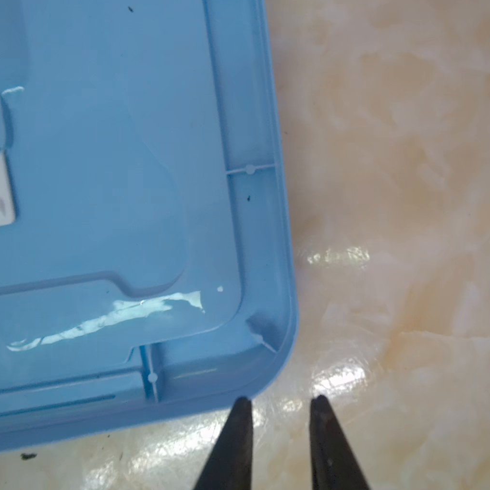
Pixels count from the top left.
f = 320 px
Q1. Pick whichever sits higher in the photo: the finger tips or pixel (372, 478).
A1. The finger tips.

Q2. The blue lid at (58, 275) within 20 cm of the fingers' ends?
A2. Yes.

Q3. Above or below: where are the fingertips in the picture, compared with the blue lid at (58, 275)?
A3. Below.

